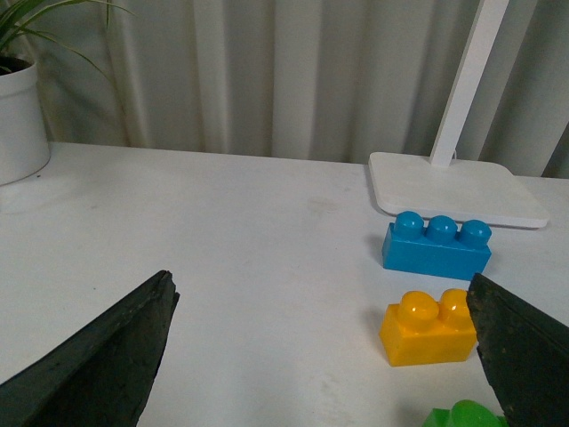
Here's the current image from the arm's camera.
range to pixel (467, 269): 36 cm
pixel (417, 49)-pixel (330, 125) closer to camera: pixel (417, 49)
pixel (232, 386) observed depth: 26 cm
